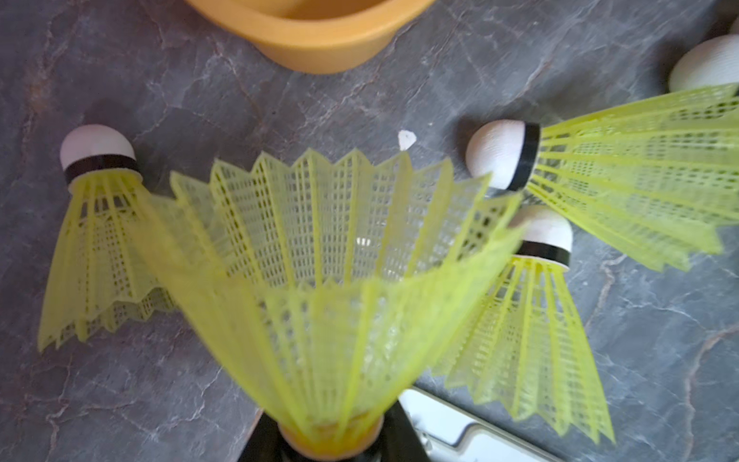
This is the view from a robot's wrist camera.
<question>What's the range from the camera to the surface at (577, 215)?</question>
<answer>~137 millimetres.</answer>
<question>Need depth of the surface at (246, 16) from the camera.</question>
<answer>~77 millimetres.</answer>
<question>How much further from the camera does the surface at (671, 272) appear to be than the surface at (439, 115)?</question>
<answer>~25 millimetres.</answer>
<question>Please give distance of the surface at (174, 135) from the surface at (95, 288).</question>
<answer>~74 millimetres.</answer>
<question>Along the viewing direction, how far away is the surface at (138, 71)?</question>
<answer>~134 millimetres.</answer>
